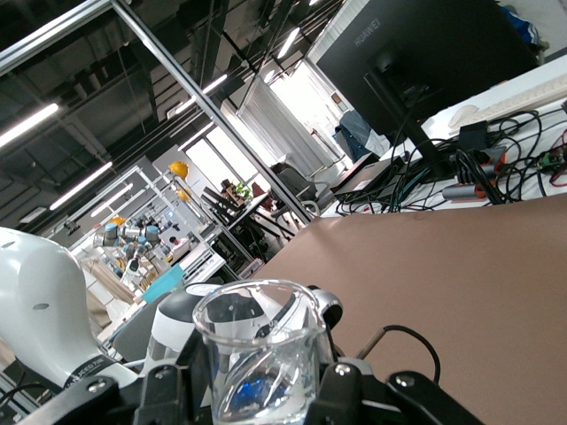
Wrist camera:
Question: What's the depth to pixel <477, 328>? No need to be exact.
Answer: Roughly 42 centimeters

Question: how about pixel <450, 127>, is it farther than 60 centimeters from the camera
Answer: Yes

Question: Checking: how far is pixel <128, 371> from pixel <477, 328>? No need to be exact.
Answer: Roughly 44 centimeters

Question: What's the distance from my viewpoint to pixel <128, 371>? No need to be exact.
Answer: Roughly 43 centimeters

